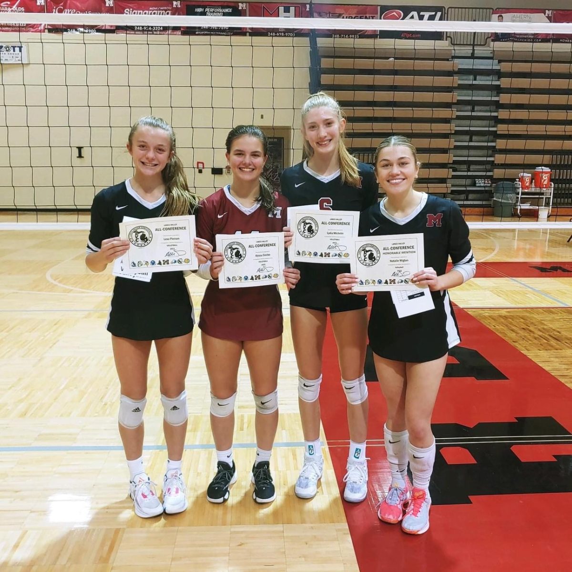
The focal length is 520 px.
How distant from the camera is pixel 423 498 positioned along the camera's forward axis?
80.3 inches

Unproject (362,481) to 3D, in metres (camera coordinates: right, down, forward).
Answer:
(0.34, 0.86, 2.29)

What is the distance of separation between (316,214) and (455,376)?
79.1 inches

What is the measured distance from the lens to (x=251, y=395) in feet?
10.9

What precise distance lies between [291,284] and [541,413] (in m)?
1.89

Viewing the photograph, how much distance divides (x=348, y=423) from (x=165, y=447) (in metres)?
0.95

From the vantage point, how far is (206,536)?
203cm

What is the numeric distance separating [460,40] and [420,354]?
39.7 feet

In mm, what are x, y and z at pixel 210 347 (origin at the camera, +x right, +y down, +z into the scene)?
(-305, 249, 2100)

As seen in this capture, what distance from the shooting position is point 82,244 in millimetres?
9047

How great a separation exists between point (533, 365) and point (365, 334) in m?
2.07

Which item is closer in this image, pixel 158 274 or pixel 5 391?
pixel 158 274

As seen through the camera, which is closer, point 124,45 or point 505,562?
point 505,562

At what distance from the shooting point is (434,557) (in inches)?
75.4

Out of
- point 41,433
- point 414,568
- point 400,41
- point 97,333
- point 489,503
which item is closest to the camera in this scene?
point 414,568

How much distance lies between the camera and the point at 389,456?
2121mm

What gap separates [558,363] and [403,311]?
7.93 feet

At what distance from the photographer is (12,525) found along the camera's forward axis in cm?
208

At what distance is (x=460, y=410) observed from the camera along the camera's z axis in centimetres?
305

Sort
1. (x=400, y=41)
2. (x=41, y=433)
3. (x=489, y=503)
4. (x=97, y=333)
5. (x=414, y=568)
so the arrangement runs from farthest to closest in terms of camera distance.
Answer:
1. (x=400, y=41)
2. (x=97, y=333)
3. (x=41, y=433)
4. (x=489, y=503)
5. (x=414, y=568)

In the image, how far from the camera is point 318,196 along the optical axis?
212 centimetres

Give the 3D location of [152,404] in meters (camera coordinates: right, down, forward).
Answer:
(-0.82, 0.73, 3.15)

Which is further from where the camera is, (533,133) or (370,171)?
(533,133)
